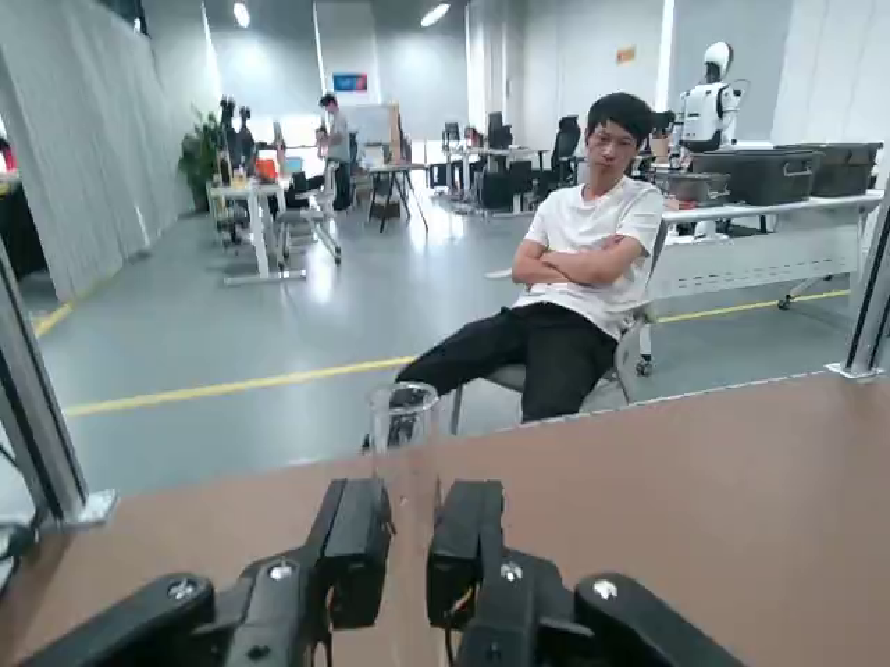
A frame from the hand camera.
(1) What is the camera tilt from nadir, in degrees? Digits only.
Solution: 67
